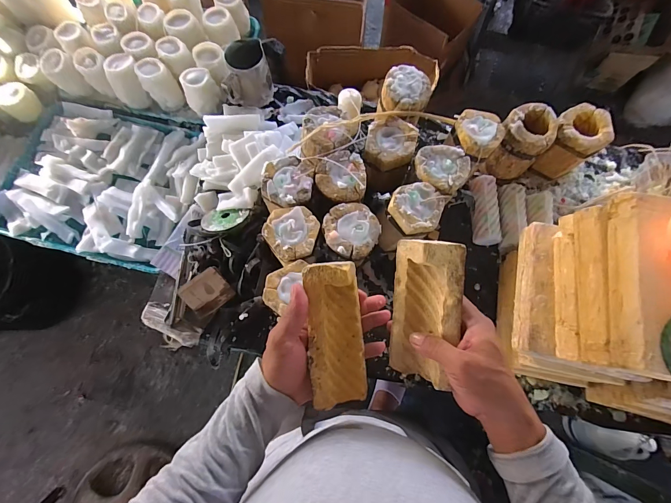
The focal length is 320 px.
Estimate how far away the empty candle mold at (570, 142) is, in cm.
64.5
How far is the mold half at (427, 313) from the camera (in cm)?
36.6
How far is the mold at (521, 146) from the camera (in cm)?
64.4
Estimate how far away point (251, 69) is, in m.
0.664
